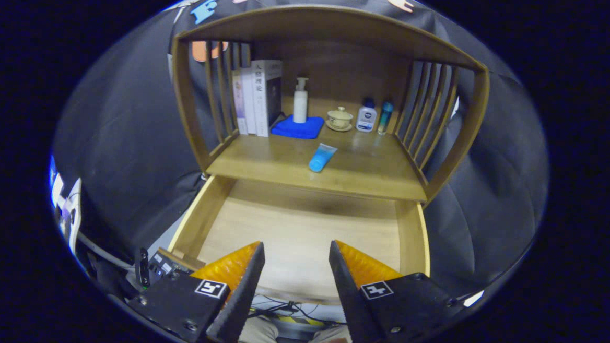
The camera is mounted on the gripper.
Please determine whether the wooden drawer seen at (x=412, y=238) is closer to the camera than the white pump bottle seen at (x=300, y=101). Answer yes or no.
yes
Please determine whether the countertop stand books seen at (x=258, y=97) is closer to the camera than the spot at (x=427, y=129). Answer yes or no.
no
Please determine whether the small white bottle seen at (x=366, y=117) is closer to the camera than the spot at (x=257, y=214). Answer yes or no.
no
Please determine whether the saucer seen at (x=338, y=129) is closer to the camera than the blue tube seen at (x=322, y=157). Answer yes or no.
no
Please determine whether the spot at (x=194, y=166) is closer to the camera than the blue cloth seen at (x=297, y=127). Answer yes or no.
no
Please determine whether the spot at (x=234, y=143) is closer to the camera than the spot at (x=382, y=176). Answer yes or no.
no
